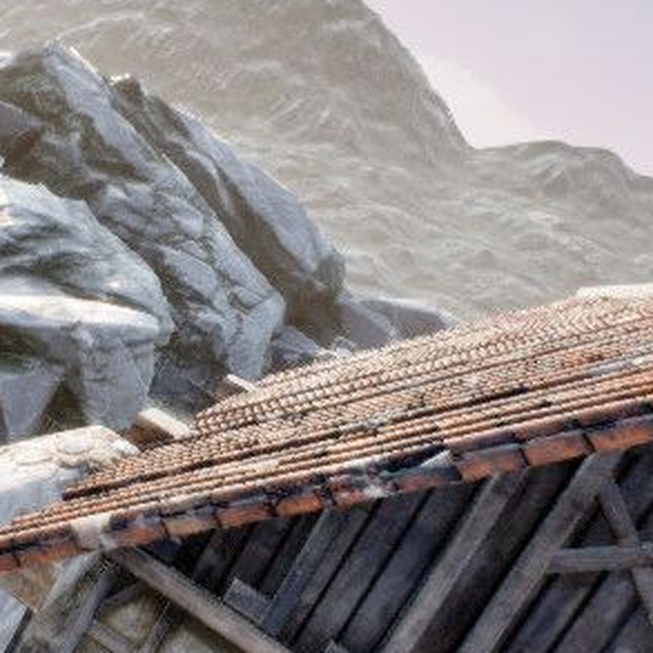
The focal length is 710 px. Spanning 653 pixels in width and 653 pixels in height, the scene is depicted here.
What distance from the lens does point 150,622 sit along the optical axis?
12.1 ft

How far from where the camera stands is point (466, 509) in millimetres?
3284

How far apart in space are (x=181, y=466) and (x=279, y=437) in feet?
1.79

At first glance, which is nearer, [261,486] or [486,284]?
[261,486]

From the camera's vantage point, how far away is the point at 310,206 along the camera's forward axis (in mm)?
71355

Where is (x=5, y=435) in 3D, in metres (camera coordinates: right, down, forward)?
(-5.01, 1.71, 10.34)

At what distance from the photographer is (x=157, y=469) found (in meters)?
3.70

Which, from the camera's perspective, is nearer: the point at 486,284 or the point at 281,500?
the point at 281,500

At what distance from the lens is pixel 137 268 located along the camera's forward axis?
15438 millimetres

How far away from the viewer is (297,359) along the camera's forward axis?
2257 cm

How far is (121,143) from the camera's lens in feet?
66.1

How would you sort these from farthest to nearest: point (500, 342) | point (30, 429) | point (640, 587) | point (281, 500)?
point (30, 429) > point (500, 342) > point (640, 587) > point (281, 500)

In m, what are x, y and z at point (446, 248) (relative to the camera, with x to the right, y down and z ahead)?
(11.86, -8.23, 80.57)

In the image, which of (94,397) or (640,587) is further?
(94,397)

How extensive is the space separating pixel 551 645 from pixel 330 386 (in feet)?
11.1

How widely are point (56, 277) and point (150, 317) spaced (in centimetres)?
203

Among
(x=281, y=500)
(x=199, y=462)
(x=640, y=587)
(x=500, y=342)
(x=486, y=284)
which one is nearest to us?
(x=281, y=500)

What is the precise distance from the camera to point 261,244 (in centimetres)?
2351

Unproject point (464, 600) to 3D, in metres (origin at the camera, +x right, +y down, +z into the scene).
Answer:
(0.57, 1.20, 3.30)

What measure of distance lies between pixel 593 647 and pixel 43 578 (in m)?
2.32

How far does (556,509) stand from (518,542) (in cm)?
21

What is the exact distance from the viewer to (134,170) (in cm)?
1997

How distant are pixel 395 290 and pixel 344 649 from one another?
57.2 metres
